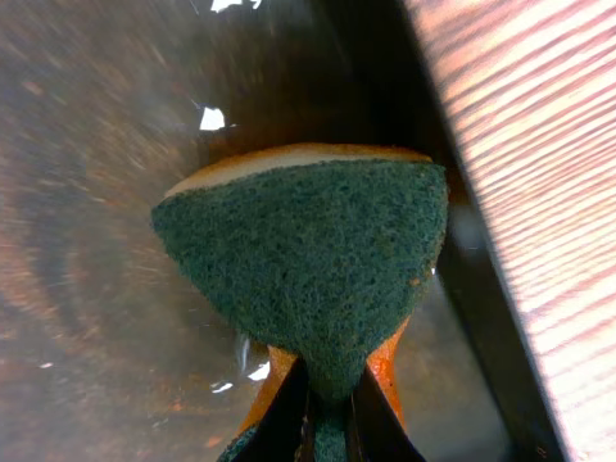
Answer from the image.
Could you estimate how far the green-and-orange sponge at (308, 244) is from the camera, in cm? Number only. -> 7.6
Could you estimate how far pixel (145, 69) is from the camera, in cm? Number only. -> 10.1
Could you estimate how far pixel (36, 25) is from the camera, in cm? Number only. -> 9.6
